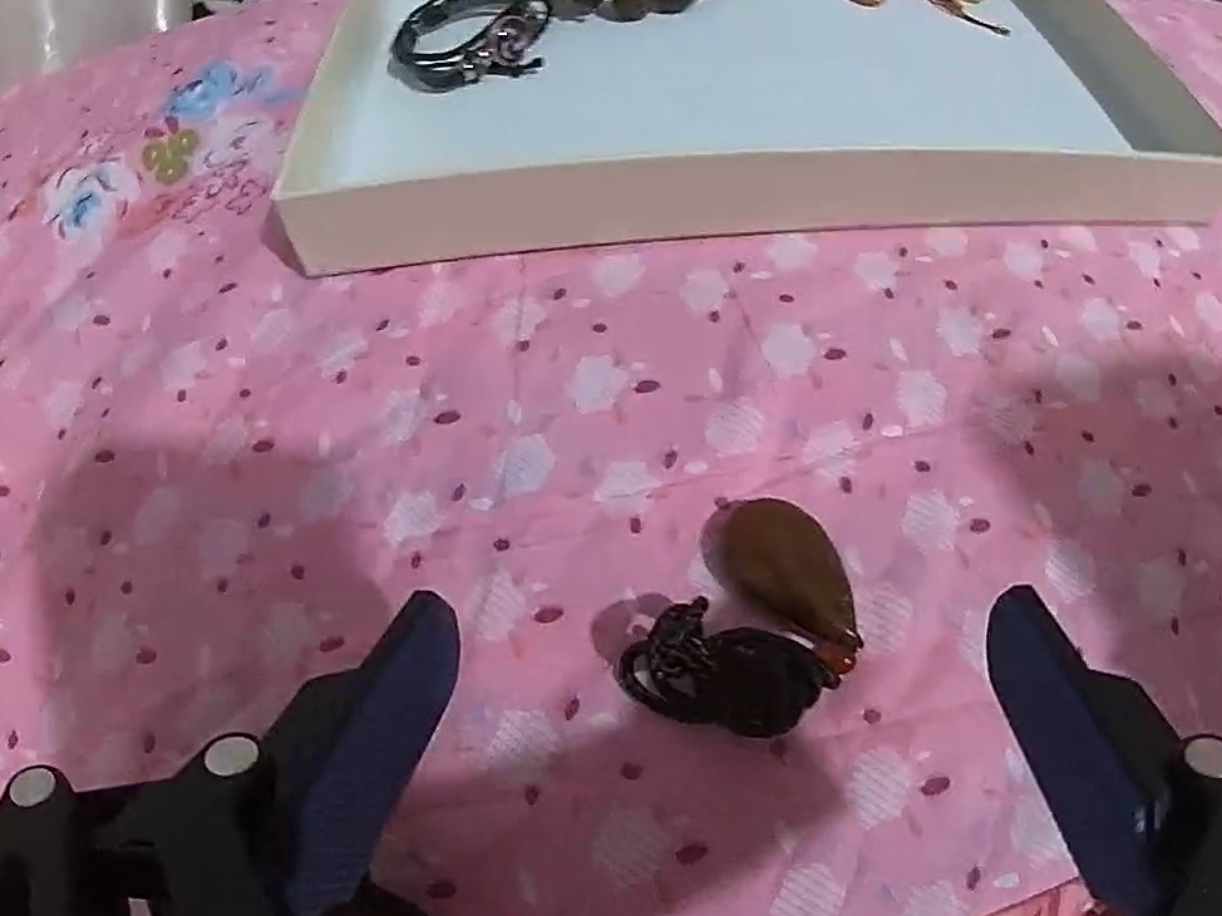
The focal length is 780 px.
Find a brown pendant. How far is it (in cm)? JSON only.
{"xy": [778, 557], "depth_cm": 16.5}
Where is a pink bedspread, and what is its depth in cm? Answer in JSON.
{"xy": [108, 477], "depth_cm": 16.6}
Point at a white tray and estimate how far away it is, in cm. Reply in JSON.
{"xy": [784, 103], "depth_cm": 27.3}
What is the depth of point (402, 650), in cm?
8.6
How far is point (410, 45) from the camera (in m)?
0.28
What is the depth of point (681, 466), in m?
0.19
